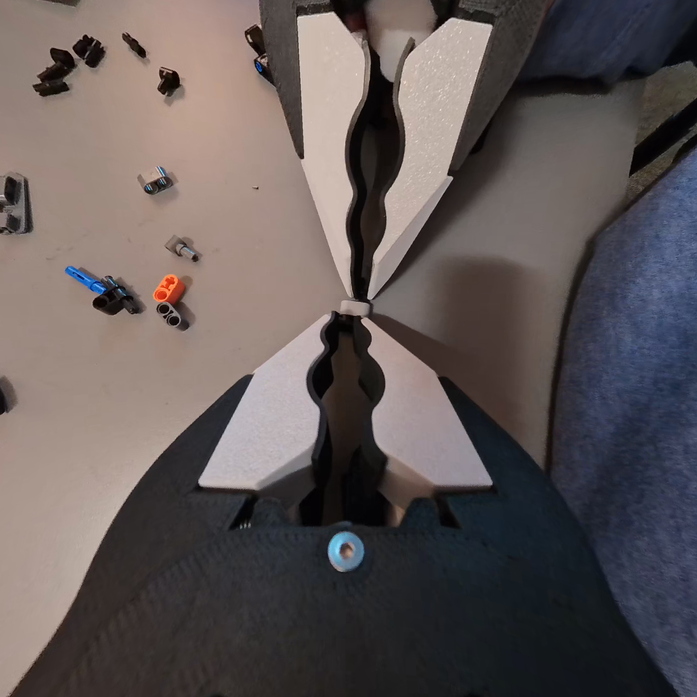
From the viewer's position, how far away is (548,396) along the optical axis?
0.152 metres

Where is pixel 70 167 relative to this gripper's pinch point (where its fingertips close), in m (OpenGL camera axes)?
(-0.157, 0.086, -0.013)

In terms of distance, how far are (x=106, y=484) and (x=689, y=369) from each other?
227 millimetres

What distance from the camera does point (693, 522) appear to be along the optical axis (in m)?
0.078

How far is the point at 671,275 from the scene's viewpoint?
0.109m

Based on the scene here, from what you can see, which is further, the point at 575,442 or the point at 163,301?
the point at 163,301

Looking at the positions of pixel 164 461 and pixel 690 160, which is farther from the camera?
pixel 690 160

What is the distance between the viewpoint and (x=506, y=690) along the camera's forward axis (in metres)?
0.036

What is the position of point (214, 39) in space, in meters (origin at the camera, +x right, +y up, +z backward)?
(-0.087, 0.200, -0.190)

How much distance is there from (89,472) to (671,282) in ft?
0.827

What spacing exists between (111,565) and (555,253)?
0.221 m

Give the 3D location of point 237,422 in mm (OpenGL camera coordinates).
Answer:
(-30, -20, -78)

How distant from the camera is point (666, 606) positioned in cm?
7.8

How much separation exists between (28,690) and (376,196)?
7.82 inches

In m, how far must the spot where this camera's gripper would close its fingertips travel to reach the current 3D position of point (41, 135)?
0.207

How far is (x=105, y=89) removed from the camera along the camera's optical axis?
0.581 ft

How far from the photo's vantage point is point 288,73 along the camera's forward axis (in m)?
0.106

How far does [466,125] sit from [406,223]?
0.120 feet

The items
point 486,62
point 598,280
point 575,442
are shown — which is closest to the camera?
point 486,62

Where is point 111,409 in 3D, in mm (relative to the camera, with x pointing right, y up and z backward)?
(-113, -29, -139)

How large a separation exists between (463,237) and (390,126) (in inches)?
3.37

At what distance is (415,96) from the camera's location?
0.331ft

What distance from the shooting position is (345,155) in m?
0.115

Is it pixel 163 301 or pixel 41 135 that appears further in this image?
pixel 41 135

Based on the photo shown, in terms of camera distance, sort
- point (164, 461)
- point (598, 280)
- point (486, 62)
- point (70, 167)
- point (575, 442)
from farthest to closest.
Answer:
point (70, 167) → point (598, 280) → point (575, 442) → point (486, 62) → point (164, 461)

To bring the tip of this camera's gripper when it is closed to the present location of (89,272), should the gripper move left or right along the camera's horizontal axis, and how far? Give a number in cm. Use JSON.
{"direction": "left", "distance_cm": 13.6}

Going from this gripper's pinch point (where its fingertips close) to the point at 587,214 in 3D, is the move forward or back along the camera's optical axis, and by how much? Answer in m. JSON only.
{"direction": "forward", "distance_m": 0.024}
